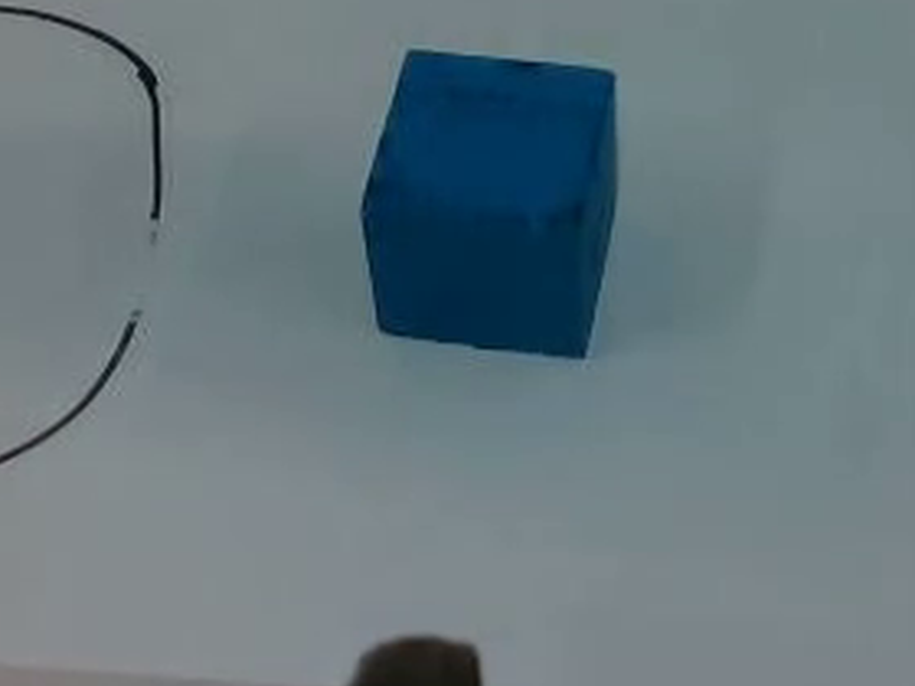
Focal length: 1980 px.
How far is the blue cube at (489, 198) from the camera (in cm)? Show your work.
Real span ≈ 6.8 cm
Endpoints: (473, 348), (505, 59)
Span in pixels = √((505 − 473)² + (348 − 59)²) = 291 px
Distance = focal length × real span / span in pixels = 1980 × 6.8 / 291 = 46.3 cm
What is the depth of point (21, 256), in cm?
49.3
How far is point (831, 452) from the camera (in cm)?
44.3
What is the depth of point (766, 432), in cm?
44.7
